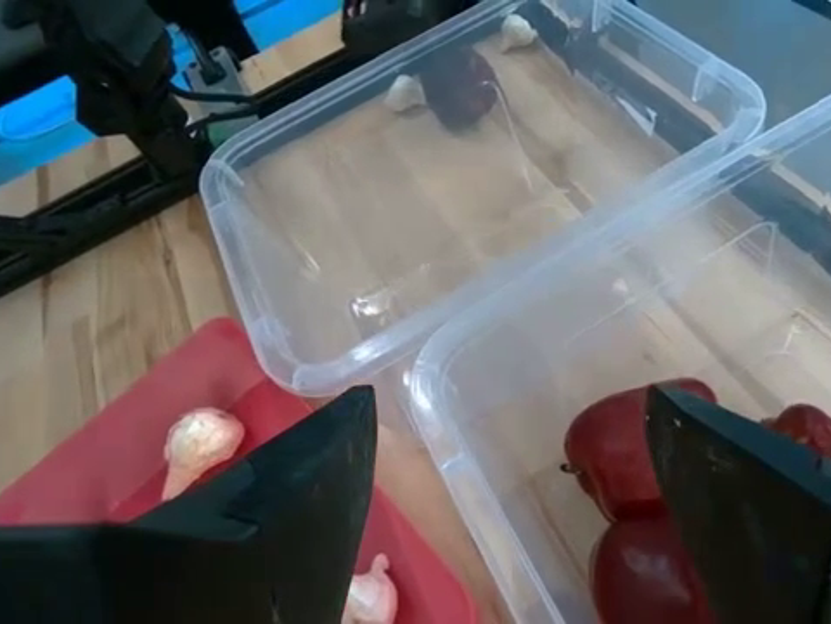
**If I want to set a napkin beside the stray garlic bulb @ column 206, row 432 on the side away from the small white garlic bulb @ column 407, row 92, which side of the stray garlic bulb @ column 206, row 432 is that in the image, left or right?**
Left

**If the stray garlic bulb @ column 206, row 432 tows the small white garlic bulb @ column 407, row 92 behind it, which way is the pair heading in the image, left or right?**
Left

